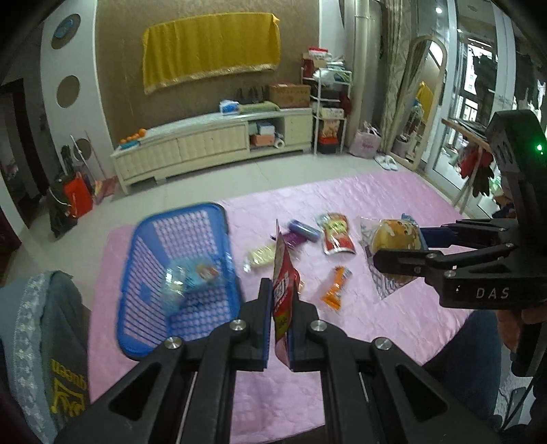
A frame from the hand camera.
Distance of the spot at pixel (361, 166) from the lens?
67.5 inches.

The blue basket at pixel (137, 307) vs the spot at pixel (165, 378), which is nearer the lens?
The spot at pixel (165, 378).

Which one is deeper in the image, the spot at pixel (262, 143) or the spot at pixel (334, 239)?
The spot at pixel (262, 143).

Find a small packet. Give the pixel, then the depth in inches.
(198, 273), 14.3 inches

